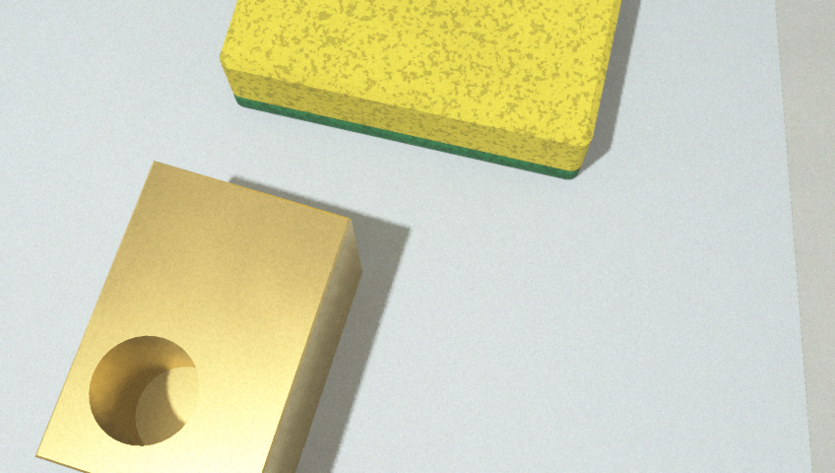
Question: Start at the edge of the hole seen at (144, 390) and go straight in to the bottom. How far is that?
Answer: 0.039 metres

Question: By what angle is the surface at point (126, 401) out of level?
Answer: 90 deg

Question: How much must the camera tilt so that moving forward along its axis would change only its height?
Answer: 16 deg

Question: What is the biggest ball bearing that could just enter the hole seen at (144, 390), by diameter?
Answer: 0.024 metres

